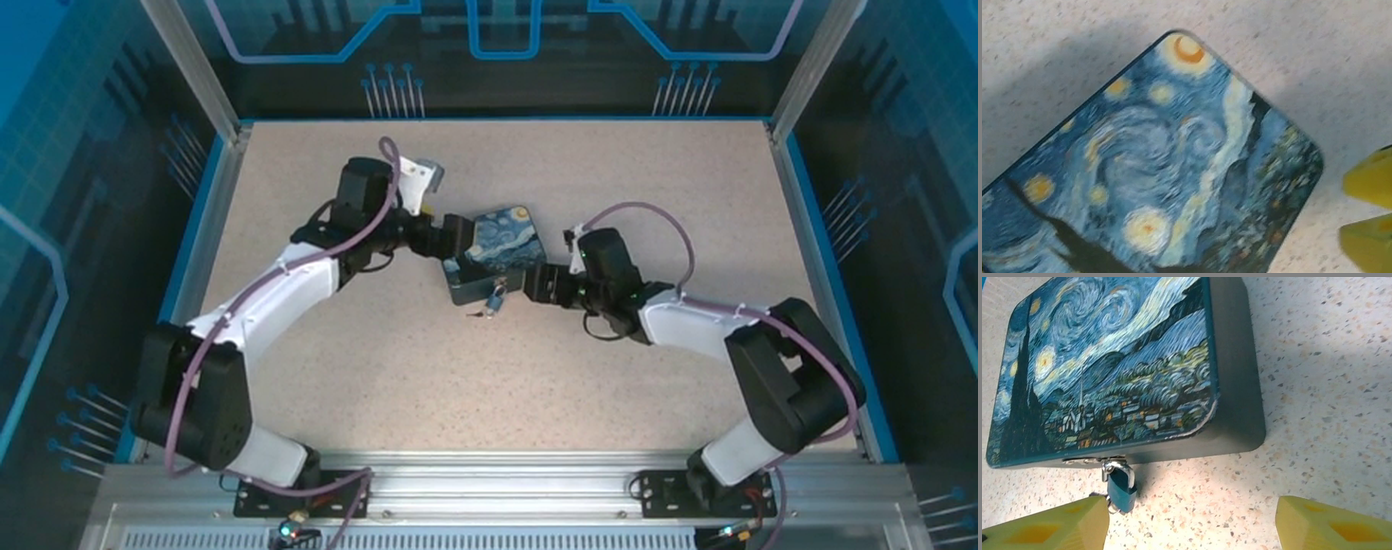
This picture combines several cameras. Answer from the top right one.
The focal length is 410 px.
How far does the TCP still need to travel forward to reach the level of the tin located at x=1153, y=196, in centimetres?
9.8
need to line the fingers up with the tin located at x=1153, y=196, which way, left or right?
left
